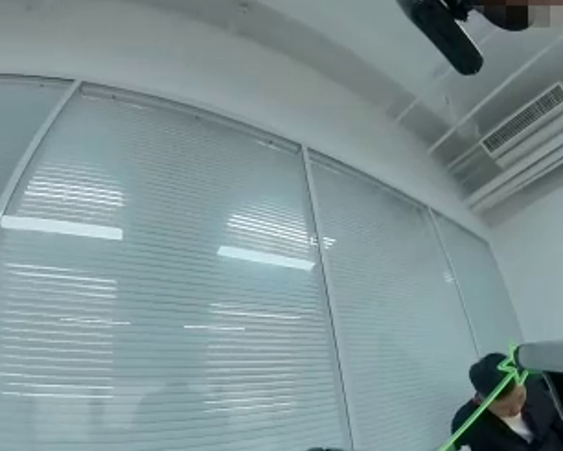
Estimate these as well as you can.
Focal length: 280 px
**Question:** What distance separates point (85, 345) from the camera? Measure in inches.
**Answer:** 22.8 inches

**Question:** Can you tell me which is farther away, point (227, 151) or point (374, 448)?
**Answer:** point (227, 151)

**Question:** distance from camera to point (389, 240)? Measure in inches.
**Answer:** 56.1 inches

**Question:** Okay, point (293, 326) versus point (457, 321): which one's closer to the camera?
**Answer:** point (293, 326)

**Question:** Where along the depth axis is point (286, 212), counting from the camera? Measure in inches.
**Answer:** 46.5 inches

